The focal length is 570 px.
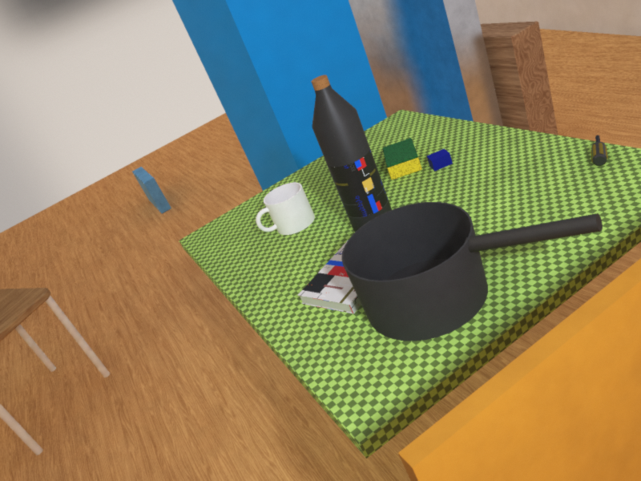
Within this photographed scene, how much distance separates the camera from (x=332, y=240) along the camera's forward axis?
1.153m

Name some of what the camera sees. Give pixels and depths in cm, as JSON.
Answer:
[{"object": "mug", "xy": [288, 211], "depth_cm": 121.4}, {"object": "block", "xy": [439, 159], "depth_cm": 123.2}, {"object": "screwdriver", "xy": [598, 152], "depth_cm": 101.4}, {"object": "bottle", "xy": [348, 155], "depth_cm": 103.6}]

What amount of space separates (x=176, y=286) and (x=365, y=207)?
1926 mm

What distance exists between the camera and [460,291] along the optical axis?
2.581 ft

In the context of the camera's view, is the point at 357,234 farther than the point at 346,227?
No

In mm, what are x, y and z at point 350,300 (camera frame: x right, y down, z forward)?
(49, 98, 927)

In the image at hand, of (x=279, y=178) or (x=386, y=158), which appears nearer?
(x=386, y=158)

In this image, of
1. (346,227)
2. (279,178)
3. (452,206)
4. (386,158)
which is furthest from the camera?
(279,178)

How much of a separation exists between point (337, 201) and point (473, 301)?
1.788 feet

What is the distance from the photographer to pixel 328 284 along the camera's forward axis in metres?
0.990

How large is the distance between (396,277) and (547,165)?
15.52 inches

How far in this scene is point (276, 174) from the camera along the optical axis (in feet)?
8.096

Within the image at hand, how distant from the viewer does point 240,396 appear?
1.960 meters

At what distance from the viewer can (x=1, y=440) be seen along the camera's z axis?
2.268 m

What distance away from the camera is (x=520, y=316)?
786 millimetres

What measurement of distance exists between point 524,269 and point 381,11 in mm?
1896

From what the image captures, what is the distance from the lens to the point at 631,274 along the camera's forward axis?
0.544 m

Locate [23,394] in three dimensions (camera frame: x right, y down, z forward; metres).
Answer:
(-1.310, 0.681, 2.495)
